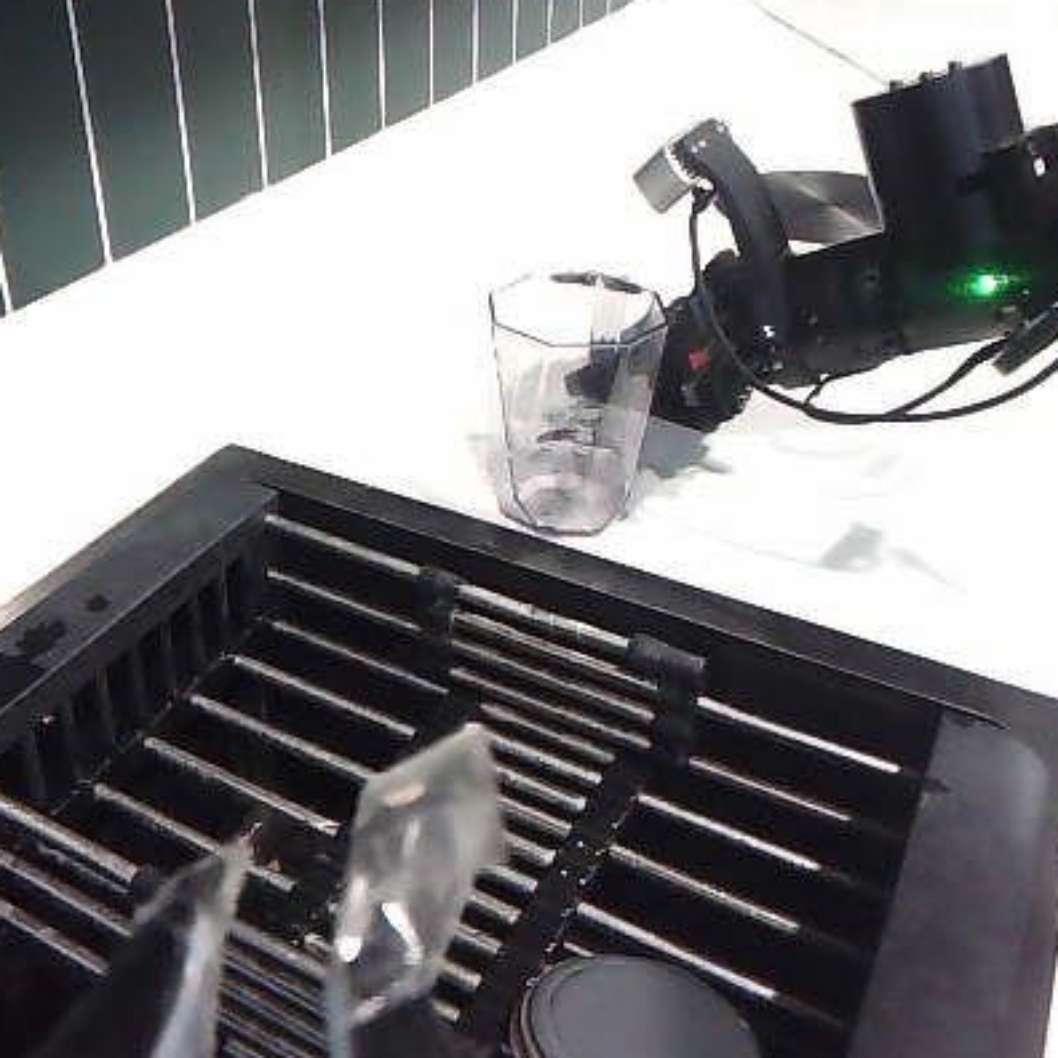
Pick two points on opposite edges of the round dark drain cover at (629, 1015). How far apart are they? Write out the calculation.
Real size: about 7.4 cm
Edge pixels: (519, 1015), (738, 1015)
Apparent size = 738 - 519 = 219 px
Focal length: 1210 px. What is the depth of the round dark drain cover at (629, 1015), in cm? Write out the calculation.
Distance from the camera = focal length * real size / apparent size = 1210 * 7.4 / 219 = 40.9 cm
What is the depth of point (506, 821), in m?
0.50
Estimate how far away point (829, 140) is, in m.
1.04
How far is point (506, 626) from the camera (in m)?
0.53
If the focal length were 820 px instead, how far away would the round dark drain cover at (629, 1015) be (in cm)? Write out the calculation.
Distance from the camera = focal length * real size / apparent size = 820 * 7.4 / 219 = 27.7 cm
